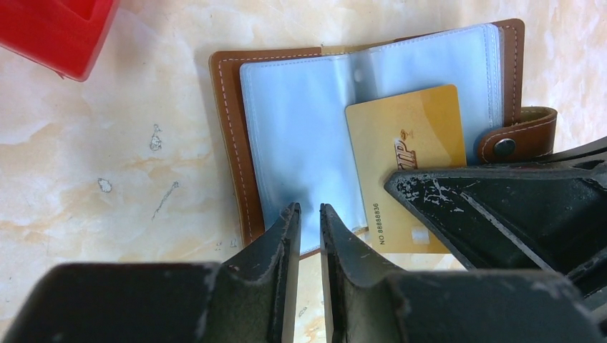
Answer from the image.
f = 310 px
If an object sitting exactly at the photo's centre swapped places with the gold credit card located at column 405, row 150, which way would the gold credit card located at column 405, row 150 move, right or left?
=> left
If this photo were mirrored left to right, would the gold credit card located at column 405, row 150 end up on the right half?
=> no
